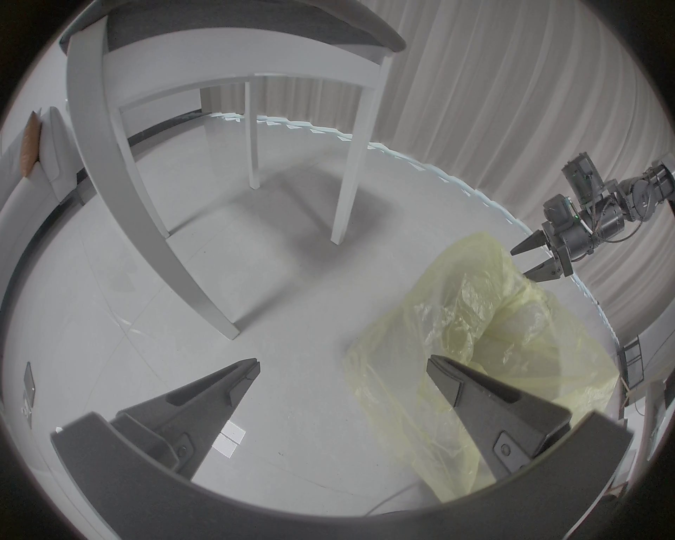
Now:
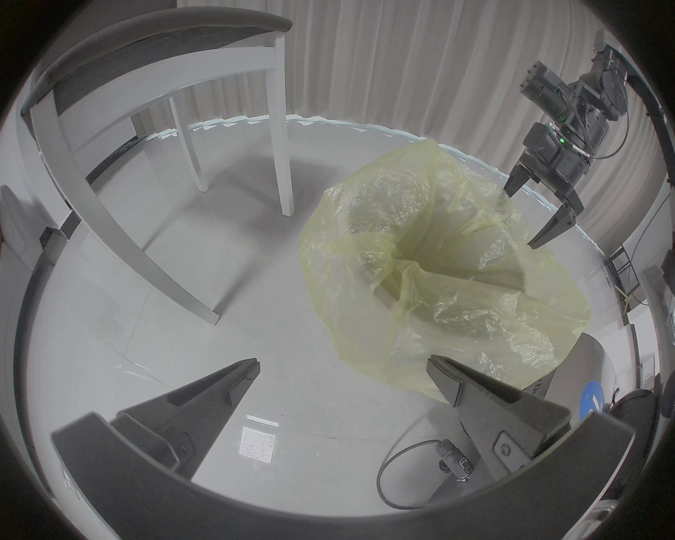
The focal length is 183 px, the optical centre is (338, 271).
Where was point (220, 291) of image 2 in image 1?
[247, 305]
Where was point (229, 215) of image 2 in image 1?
[275, 223]
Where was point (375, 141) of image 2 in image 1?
[431, 184]
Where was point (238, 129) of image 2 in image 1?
[301, 135]
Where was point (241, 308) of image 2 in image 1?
[264, 331]
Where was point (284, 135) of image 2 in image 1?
[360, 163]
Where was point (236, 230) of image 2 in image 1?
[279, 242]
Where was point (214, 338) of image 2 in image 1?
[228, 353]
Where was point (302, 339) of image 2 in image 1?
[320, 383]
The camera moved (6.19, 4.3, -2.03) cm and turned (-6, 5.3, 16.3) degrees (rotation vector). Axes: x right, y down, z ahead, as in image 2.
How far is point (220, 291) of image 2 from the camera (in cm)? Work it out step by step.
Match in image 1: (247, 305)
Lens distortion: too large to triangulate
Depth by eye ≈ 35.6 cm
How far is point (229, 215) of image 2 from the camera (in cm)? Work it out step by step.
Match in image 1: (275, 223)
Lens distortion: too large to triangulate
Depth by eye ≈ 47.9 cm
